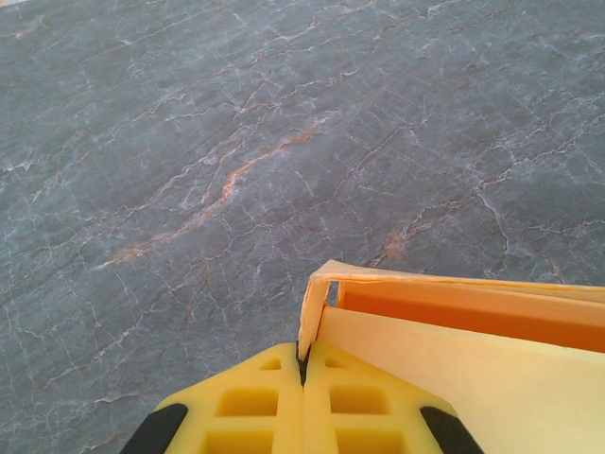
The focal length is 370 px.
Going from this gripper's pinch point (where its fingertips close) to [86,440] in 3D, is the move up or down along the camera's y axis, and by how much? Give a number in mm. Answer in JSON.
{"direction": "down", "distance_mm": 76}

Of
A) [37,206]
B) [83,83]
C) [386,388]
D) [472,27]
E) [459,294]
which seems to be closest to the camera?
[386,388]

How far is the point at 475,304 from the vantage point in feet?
0.324

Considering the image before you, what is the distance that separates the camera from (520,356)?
0.085 meters

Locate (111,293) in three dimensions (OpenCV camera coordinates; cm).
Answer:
(-11.4, 4.0, 22.5)

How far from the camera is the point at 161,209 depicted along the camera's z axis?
0.247 meters

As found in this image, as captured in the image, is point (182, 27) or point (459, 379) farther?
point (182, 27)

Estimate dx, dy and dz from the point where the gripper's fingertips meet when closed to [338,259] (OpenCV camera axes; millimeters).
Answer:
(23, -16, 123)

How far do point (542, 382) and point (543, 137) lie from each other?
0.205 metres

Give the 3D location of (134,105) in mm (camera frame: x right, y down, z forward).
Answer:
(-129, -97, 292)

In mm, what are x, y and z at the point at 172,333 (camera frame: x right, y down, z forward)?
(-71, 60, 210)

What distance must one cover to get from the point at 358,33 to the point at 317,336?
0.903 feet

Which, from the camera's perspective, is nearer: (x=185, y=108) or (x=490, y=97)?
(x=490, y=97)

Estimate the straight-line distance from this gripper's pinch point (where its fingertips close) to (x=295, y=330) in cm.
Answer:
11.1

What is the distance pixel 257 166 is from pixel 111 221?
10.5 centimetres

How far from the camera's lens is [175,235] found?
0.237 m

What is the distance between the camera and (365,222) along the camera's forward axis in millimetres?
225

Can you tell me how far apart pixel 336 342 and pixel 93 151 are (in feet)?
0.850

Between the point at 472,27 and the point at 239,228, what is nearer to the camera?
the point at 239,228

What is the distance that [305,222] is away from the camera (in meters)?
0.230

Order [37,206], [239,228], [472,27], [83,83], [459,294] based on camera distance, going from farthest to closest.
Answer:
[83,83]
[472,27]
[37,206]
[239,228]
[459,294]

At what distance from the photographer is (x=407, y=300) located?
103mm

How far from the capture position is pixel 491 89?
0.257 meters

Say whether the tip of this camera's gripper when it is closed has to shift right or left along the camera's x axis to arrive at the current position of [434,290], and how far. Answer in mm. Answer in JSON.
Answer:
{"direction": "right", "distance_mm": 36}

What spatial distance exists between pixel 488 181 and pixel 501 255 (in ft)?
0.160

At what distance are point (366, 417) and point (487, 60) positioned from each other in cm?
28.8

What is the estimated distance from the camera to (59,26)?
0.350 metres
